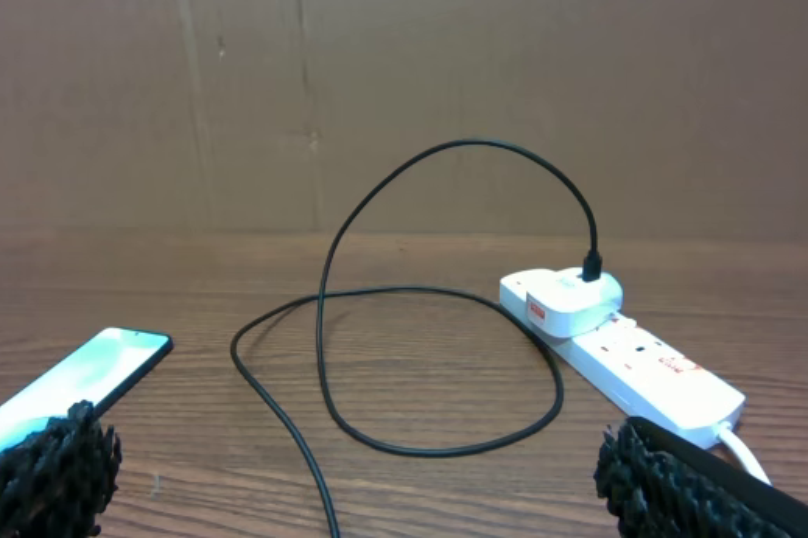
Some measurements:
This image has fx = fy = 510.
the phone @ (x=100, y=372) distance from fingertips - 37.7 cm
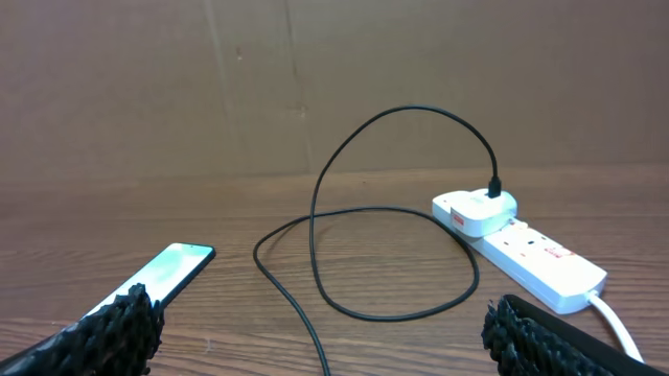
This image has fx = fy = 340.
the phone distance from fingertips - 37.5 cm
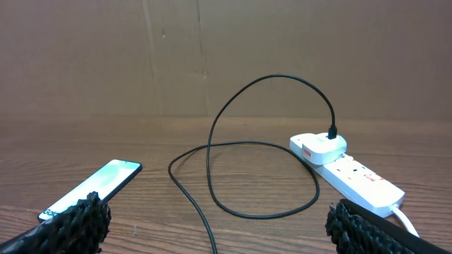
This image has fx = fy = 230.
the phone distance from fingertips - 37.3 cm
